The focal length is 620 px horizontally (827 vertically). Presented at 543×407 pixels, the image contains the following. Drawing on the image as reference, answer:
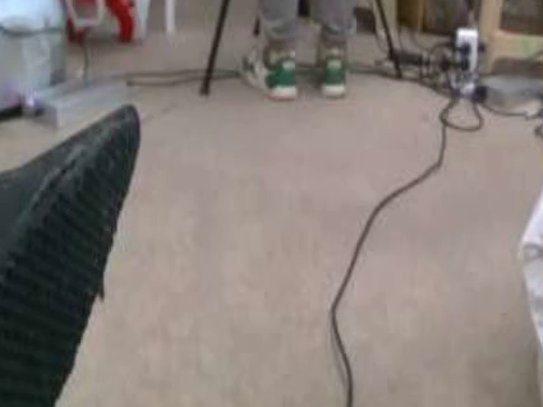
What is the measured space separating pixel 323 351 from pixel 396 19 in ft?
5.68

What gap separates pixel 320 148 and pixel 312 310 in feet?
1.80

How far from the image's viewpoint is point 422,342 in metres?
0.98

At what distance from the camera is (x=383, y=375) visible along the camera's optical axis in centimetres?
92.5

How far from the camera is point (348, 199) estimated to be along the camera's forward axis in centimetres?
133.6

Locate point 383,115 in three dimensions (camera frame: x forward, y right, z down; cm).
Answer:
(175.0, 32.6, -19.0)

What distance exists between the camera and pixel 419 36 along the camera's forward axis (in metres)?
2.37

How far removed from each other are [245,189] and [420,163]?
439 mm

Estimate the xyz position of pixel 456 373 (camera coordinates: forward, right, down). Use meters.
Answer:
(0.924, 0.280, 0.190)

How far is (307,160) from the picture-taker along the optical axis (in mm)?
1492

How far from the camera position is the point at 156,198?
1.32m

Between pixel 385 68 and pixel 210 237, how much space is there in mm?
1098

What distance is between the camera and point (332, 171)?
4.749ft

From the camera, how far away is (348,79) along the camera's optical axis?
6.517 ft

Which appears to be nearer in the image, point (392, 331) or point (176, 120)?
point (392, 331)

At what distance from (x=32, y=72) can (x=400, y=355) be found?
1.14 meters

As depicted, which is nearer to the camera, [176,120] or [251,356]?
[251,356]

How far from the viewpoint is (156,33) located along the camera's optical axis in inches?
86.82

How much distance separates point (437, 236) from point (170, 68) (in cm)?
103.3

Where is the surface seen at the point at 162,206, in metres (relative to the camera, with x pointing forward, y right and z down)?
(1.293, -0.209, 0.000)
